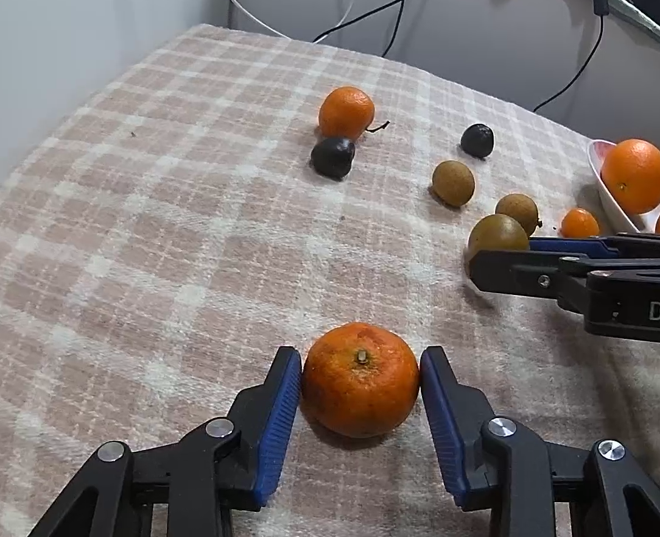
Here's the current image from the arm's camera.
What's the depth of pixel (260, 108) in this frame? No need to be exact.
about 24 cm

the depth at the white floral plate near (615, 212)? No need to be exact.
about 21 cm

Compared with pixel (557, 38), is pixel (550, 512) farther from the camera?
no

